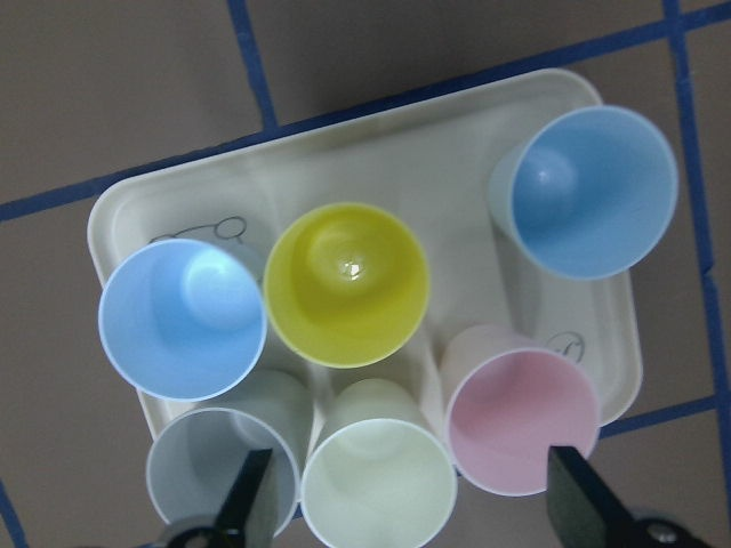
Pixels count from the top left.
> For the cup at (585, 194), what's the left/right correction for the gripper?
right 10.7 centimeters
> How far to go forward till I'm level with the cup at (585, 194)?
14.5 centimeters
> In the wrist camera, up or down from the end effector centerline, how far is the cup at (585, 194)?
up 8.7 centimeters
